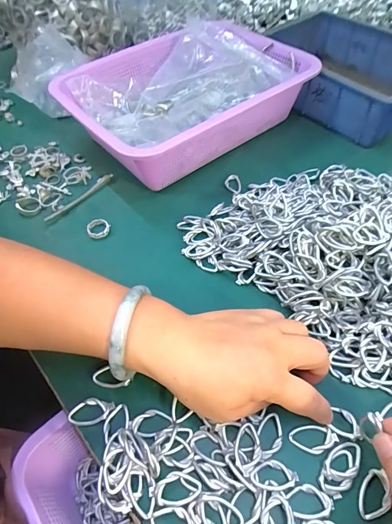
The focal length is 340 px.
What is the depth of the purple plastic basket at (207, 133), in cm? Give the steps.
Edges: (117, 159), (309, 53)
Real size parallel to the image plane ≈ 29.7 cm
Size in the image = √((309 − 117)² + (159 − 53)²) = 219 px
Distance from the camera = focal length × real size ÷ size in the image = 340 × 29.7 ÷ 219 = 46.1 cm
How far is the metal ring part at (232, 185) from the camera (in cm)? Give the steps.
Edges: (233, 174), (233, 194)
Real size parallel to the image plane ≈ 2.5 cm
Size in the image = 194 − 174 = 20 px
Distance from the camera = focal length × real size ÷ size in the image = 340 × 2.5 ÷ 20 = 42.5 cm
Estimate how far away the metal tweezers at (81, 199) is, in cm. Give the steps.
Edges: (46, 222), (113, 174)
Real size parallel to the image plane ≈ 10.0 cm
Size in the image = √((113 − 46)² + (222 − 174)²) = 82 px
Distance from the camera = focal length × real size ÷ size in the image = 340 × 10.0 ÷ 82 = 41.5 cm
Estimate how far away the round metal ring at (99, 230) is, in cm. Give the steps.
Edges: (86, 228), (110, 228)
Real size parallel to the image plane ≈ 2.8 cm
Size in the image = 110 − 86 = 24 px
Distance from the camera = focal length × real size ÷ size in the image = 340 × 2.8 ÷ 24 = 39.7 cm
